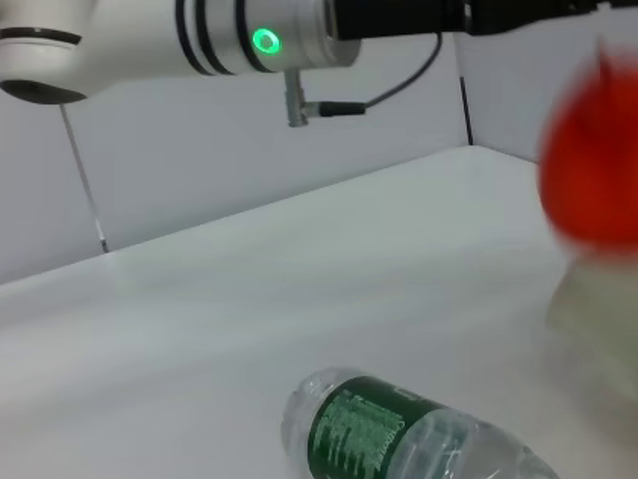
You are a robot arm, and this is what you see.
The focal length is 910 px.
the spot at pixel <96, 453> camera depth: 55 cm
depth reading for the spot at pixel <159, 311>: 74 cm
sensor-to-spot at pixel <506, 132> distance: 93 cm
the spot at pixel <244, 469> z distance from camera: 51 cm
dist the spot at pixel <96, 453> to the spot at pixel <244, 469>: 10 cm
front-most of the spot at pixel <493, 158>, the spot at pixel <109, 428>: the spot at pixel <109, 428>
